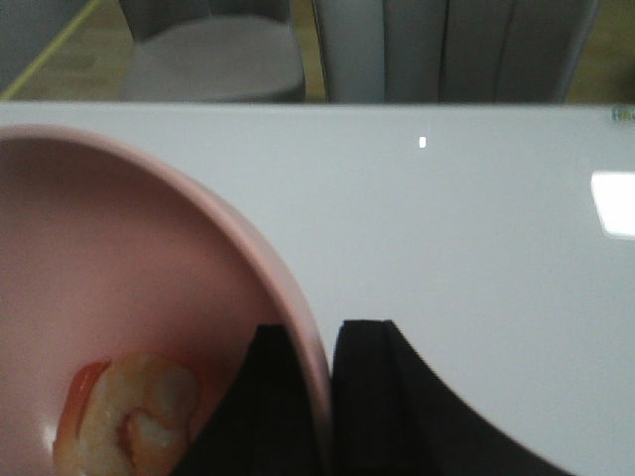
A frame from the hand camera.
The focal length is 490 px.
Compared with the spot at 26,438, the spot at 338,314 is farther from the lens by 25 cm.
Of the two, the spot at 235,135 and the spot at 184,246, the one nearest the camera is the spot at 184,246.
Relative to the camera, the shrimp at 130,421 sits at a depth of 14 cm.
Out of the spot at 384,249 and the spot at 89,271, the one further from the camera is the spot at 384,249.
The picture puts the spot at 106,302 at a depth of 15 cm.
